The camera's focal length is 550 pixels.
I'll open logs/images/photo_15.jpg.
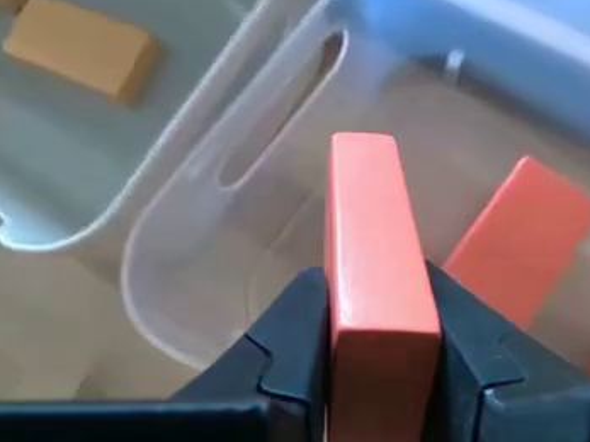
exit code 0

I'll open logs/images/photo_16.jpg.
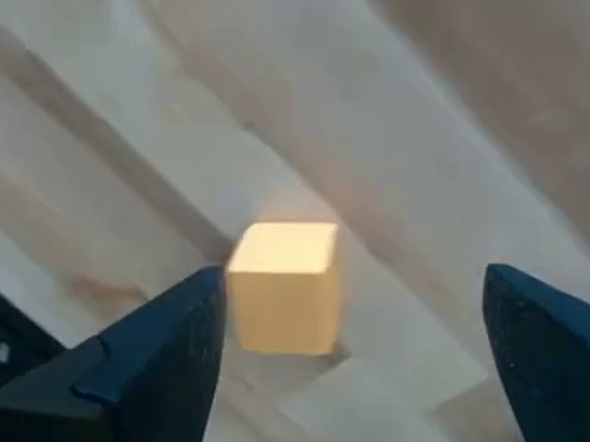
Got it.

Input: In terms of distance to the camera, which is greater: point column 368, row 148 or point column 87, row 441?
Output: point column 368, row 148
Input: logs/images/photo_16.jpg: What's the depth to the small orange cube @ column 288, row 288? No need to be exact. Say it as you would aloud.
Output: sixteen centimetres
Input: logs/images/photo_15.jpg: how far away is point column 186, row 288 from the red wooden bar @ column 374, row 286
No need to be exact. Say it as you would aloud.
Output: fourteen centimetres
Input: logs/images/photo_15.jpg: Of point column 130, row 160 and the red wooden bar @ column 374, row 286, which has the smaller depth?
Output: the red wooden bar @ column 374, row 286
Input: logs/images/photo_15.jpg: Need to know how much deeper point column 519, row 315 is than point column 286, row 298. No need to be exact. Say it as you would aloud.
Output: seven centimetres
